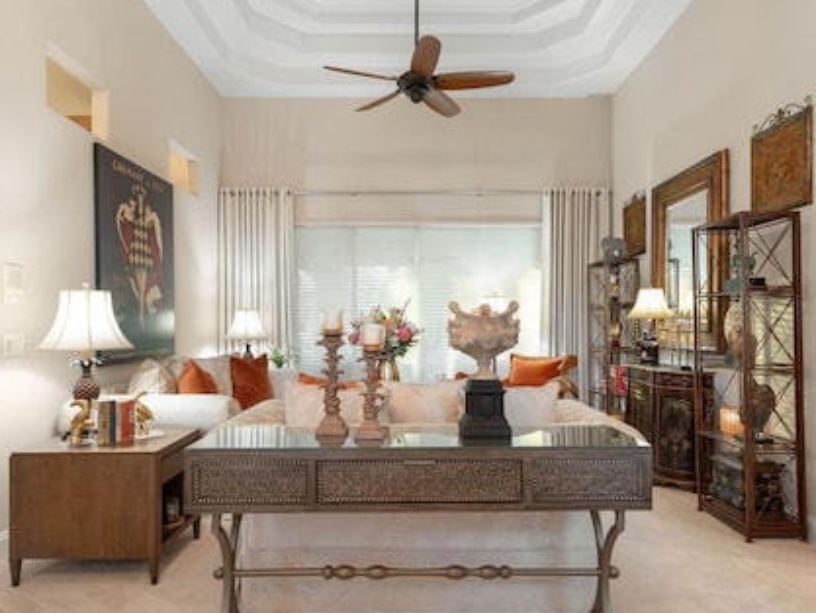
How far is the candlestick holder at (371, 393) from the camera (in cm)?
228.7
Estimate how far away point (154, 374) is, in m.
4.016
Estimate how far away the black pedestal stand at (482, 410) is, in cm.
222.7
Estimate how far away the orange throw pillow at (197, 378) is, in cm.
417.6
